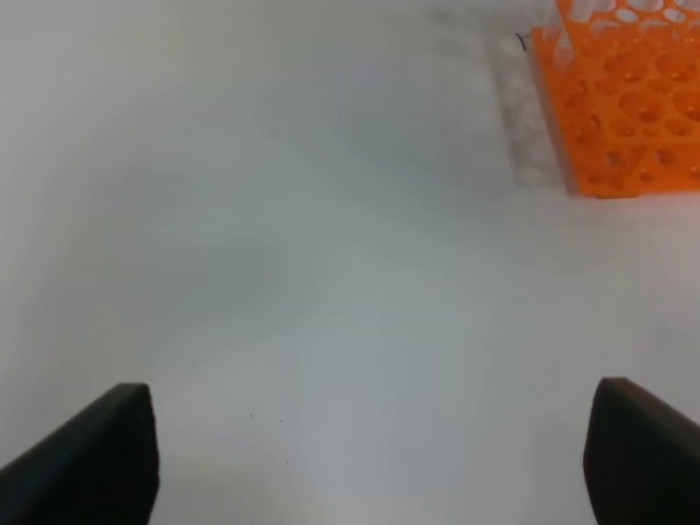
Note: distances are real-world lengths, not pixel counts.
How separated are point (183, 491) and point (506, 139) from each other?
318mm

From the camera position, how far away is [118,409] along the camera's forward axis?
10.7 cm

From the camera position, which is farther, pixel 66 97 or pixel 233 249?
pixel 66 97

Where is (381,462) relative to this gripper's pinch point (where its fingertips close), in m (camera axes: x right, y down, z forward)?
(0.009, 0.068, 0.209)

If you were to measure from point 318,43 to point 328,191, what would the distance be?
0.535 feet

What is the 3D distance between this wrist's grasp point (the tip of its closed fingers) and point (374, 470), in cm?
21.9

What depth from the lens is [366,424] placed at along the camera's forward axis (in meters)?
0.344

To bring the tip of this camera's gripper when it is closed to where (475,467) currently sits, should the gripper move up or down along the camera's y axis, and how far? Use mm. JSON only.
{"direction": "down", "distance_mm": 71}

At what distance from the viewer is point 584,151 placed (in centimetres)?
44.1

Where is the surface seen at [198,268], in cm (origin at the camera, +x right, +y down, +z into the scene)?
(-9.5, 0.1, 40.0)

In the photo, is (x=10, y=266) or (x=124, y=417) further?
(x=10, y=266)

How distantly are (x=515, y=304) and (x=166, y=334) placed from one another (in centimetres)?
20.2

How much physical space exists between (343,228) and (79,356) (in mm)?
171

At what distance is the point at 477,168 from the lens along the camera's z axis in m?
0.459

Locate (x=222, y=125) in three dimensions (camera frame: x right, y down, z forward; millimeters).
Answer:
(-95, -101, 477)

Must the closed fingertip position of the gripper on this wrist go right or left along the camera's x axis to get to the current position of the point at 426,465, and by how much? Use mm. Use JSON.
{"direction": "right", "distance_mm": 32}

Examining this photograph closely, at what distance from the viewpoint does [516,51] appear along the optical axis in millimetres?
540

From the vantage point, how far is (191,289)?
39.0 centimetres

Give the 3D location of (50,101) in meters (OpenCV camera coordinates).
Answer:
(-0.221, -0.120, 0.486)

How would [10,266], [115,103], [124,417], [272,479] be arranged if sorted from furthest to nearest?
[115,103]
[10,266]
[272,479]
[124,417]

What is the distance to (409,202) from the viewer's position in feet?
1.438

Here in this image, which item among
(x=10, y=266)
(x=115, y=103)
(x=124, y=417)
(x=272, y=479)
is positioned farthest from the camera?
(x=115, y=103)

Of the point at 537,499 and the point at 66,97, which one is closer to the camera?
the point at 537,499

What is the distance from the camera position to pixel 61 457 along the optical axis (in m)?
0.093

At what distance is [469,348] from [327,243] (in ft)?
0.361

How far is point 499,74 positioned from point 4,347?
1.288 feet

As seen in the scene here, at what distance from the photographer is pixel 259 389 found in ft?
1.160
